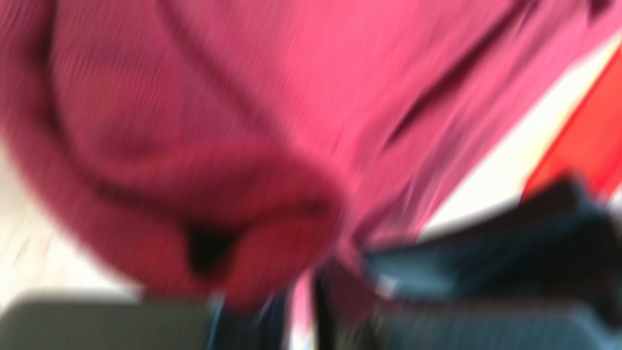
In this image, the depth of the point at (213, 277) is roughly 0.075 m.
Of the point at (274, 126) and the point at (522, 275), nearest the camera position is the point at (274, 126).
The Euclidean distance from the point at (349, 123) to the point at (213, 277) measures 0.089 m.
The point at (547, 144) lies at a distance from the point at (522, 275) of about 0.291 m.
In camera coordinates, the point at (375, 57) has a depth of 0.136 m.
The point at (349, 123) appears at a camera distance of 0.147 m.
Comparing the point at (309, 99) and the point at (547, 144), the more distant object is the point at (547, 144).
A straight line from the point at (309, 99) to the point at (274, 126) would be 0.016 m long.
